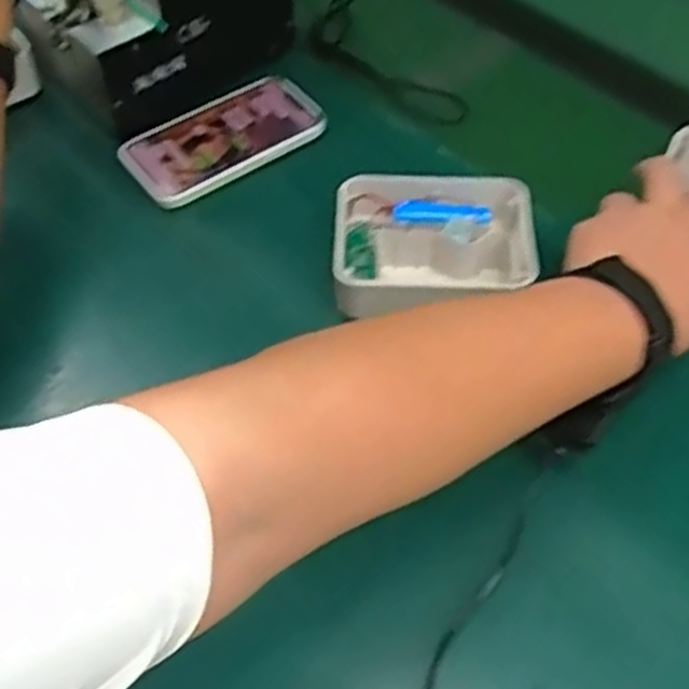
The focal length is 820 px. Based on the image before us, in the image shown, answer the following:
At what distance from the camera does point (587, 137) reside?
0.708 metres

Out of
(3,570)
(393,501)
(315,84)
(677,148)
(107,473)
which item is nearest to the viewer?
(3,570)

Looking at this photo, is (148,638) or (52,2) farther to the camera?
(52,2)

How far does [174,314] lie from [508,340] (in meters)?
0.332

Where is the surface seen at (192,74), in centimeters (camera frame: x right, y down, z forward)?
(-12.1, -21.5, 65.3)

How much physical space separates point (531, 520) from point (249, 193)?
32.8 centimetres

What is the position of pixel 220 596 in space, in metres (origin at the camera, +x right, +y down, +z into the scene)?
(-0.046, 0.094, 0.312)

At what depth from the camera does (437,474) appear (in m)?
0.367

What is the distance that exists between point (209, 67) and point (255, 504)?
1.527ft

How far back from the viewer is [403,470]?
345 millimetres

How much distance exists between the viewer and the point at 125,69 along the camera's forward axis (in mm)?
604

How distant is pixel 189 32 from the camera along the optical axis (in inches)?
24.47

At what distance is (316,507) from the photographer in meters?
0.318

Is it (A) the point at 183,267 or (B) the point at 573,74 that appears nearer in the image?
(A) the point at 183,267

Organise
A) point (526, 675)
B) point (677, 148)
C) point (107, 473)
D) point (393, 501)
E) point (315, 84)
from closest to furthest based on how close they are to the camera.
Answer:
point (107, 473) → point (393, 501) → point (526, 675) → point (677, 148) → point (315, 84)

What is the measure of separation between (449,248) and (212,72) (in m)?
0.266

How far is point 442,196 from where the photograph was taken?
57.2 cm

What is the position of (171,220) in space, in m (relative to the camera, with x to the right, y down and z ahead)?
(-0.131, -0.095, 0.626)

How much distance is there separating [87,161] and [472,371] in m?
0.415

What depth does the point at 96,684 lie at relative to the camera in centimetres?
27.0

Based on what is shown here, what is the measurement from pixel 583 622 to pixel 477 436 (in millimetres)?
142

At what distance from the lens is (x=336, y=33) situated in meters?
0.745

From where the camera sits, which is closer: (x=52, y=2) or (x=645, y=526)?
(x=645, y=526)
